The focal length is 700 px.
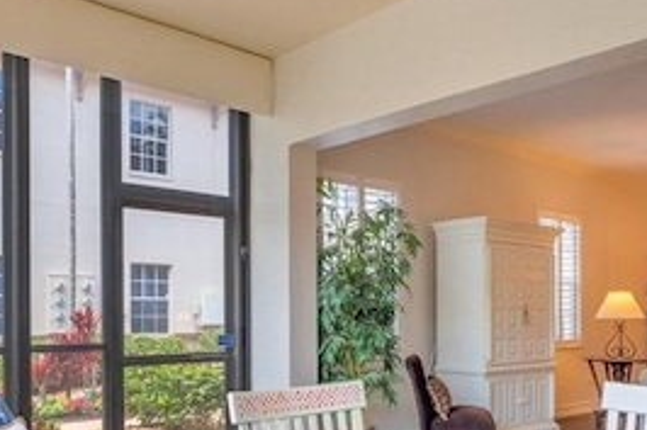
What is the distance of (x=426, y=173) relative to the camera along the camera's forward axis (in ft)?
21.7

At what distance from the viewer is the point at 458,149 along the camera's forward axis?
22.7 feet

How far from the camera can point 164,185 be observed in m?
5.01

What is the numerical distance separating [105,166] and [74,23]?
877 millimetres

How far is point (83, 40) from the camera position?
174 inches

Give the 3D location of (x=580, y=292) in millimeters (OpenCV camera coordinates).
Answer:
(2994, 917, 7918)

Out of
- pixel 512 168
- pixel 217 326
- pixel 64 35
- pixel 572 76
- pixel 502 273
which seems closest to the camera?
pixel 572 76

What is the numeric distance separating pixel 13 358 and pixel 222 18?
2408 millimetres

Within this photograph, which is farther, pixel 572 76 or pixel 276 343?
pixel 276 343

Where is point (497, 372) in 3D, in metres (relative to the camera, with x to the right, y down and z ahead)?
(1.55, 1.41, 5.98)

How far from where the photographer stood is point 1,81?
14.7 ft

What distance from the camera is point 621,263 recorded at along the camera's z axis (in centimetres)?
852

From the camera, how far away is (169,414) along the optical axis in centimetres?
478

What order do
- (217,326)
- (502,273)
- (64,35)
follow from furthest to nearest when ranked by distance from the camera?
(502,273) → (217,326) → (64,35)

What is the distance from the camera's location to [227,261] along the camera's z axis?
206 inches

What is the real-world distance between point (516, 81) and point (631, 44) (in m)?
0.63

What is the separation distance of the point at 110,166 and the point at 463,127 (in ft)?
11.1

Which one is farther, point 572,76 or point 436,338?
point 436,338

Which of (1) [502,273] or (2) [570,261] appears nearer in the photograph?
(1) [502,273]

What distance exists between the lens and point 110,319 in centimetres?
463

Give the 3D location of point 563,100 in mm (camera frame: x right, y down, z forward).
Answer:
(1966, -898, 5799)

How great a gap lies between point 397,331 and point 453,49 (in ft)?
9.52

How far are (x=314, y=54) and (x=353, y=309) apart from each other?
1797 millimetres
